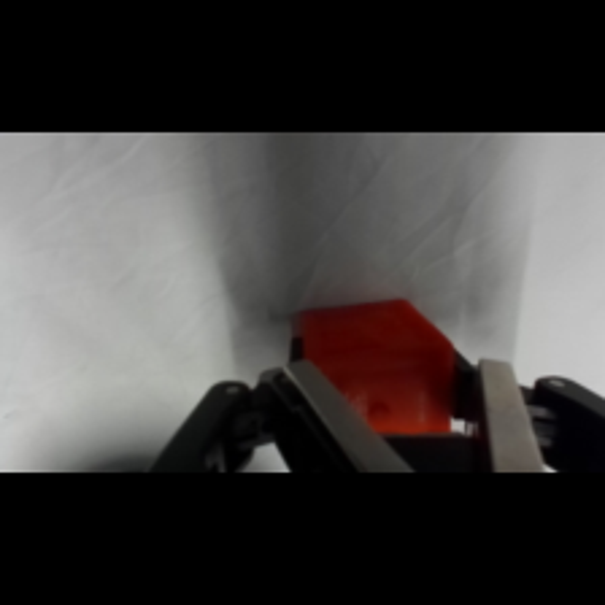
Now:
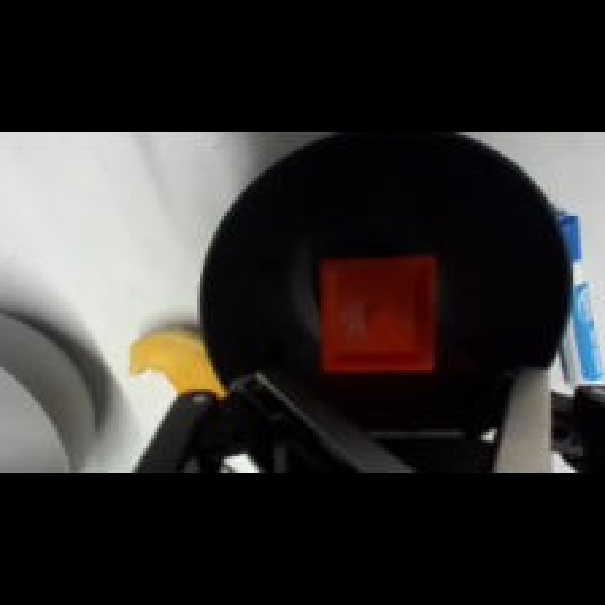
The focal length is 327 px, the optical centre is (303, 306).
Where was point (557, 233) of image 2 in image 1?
out of view
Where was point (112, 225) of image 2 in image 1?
out of view
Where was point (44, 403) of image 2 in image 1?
out of view
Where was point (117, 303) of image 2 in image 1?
out of view
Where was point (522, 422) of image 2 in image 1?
on the gripper
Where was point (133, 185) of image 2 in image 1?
out of view
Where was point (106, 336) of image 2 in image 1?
out of view
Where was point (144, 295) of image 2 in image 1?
out of view
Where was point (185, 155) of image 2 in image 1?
out of view
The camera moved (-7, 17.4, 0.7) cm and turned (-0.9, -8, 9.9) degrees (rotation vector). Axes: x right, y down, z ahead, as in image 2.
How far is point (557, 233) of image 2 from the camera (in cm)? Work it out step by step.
Match in image 1: out of view, so can't triangulate
Estimated depth: about 13.7 cm
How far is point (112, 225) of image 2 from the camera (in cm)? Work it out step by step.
Match in image 1: out of view, so can't triangulate
Estimated depth: about 20.5 cm
